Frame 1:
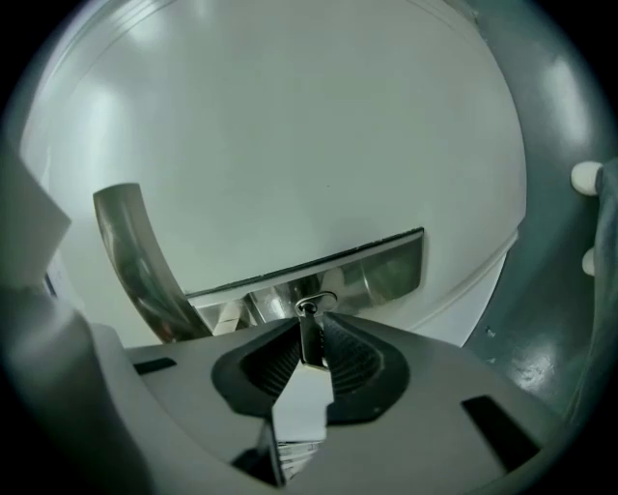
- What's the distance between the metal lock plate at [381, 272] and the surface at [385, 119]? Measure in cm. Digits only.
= 15.4
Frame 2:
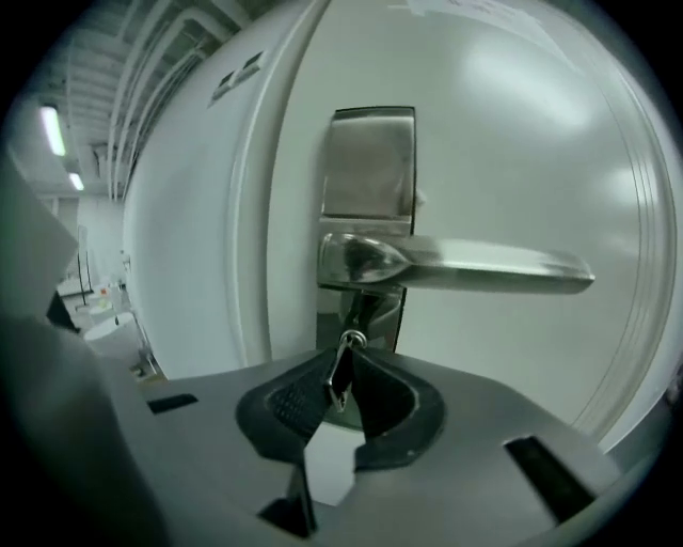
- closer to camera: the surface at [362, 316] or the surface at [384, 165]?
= surface at [384, 165]
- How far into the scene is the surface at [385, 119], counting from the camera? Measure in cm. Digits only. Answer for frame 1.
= 10.3
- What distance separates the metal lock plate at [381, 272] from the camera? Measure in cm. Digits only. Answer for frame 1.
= 15.0
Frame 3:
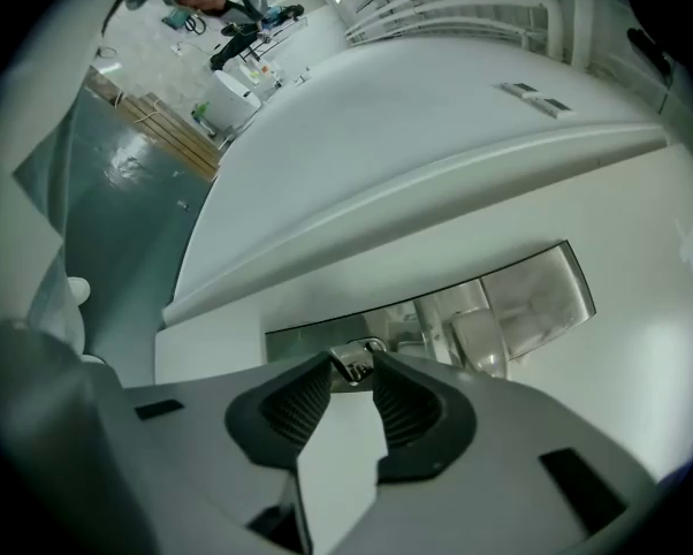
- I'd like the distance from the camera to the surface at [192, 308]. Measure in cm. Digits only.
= 45.5
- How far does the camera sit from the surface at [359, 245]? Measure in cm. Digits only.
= 22.5
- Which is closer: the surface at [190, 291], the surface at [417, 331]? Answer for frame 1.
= surface at [190, 291]
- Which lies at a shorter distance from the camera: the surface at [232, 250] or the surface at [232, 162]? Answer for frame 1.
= surface at [232, 162]
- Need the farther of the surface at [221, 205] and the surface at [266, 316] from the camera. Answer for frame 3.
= surface at [221, 205]
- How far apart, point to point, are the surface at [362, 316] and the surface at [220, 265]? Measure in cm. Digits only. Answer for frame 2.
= 26.7
